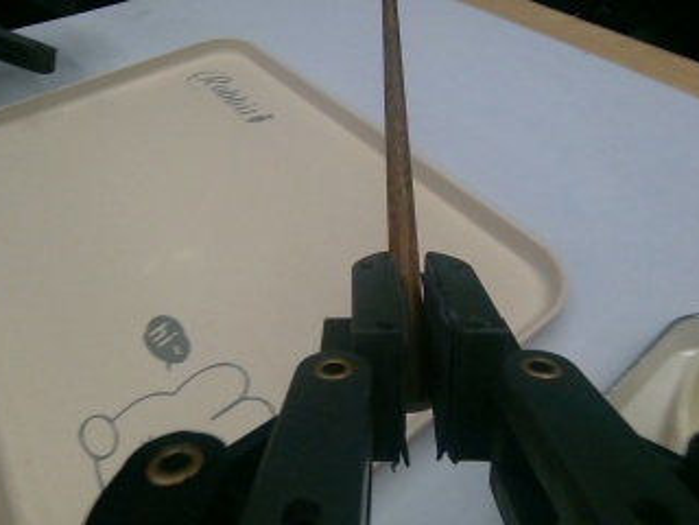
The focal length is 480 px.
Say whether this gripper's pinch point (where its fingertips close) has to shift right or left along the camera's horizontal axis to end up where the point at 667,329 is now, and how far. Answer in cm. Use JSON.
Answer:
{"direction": "right", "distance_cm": 14.3}

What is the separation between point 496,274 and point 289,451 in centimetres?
21.4

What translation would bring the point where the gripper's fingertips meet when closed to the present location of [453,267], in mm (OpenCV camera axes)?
(9, -7, -14)

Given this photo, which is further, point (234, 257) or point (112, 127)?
point (112, 127)

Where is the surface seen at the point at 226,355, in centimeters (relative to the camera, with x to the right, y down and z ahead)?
(-5.9, 4.4, 22.8)

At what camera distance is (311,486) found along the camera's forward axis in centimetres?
5.1

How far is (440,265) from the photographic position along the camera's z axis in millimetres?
99

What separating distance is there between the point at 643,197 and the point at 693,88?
196mm

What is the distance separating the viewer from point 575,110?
1.154 feet

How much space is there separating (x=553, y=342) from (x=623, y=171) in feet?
0.493

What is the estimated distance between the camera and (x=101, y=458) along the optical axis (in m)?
0.199

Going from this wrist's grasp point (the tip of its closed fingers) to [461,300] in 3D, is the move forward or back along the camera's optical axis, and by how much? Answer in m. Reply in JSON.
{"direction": "back", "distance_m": 0.026}

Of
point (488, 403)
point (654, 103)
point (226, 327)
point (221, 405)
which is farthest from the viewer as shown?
point (654, 103)

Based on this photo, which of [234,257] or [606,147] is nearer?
[234,257]

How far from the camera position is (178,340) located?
235 millimetres

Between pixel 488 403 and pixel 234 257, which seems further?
pixel 234 257

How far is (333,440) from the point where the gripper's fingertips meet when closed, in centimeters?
5.8

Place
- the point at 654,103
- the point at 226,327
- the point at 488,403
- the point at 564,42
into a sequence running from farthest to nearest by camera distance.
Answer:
the point at 564,42
the point at 654,103
the point at 226,327
the point at 488,403

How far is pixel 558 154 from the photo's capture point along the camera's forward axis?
0.319m

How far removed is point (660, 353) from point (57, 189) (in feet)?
1.188

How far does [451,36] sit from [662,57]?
203mm

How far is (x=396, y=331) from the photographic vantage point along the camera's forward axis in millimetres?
76

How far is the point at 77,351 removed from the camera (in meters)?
0.233

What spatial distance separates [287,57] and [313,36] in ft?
0.155

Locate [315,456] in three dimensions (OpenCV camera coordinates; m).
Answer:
(-0.004, 0.022, 0.055)

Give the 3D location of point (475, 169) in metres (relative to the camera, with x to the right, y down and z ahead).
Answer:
(0.083, -0.061, 0.312)

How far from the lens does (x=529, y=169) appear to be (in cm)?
30.9
